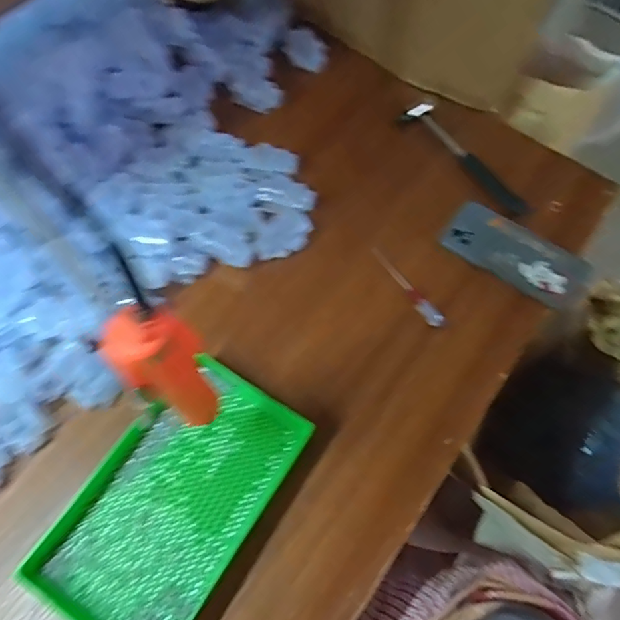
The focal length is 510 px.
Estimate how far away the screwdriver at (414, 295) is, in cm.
57.6
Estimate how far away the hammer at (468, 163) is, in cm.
65.3
